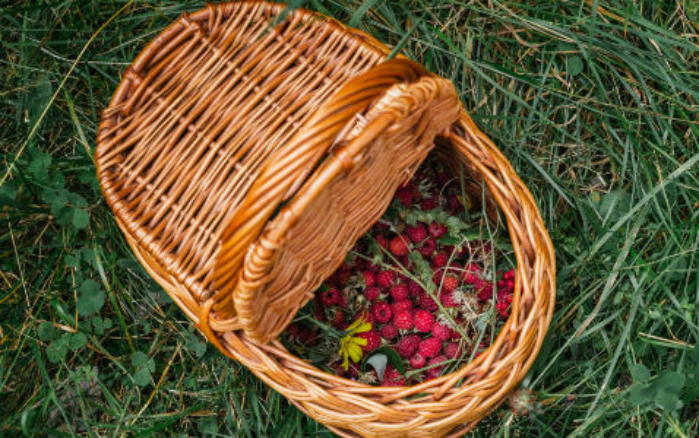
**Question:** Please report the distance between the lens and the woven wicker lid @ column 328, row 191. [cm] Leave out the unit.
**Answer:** 47.0

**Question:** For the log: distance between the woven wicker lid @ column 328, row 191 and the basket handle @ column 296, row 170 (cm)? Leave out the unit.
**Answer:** 4.7

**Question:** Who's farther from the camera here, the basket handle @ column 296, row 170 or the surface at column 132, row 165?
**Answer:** surface at column 132, row 165

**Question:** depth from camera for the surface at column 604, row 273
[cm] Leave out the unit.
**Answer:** 65.3

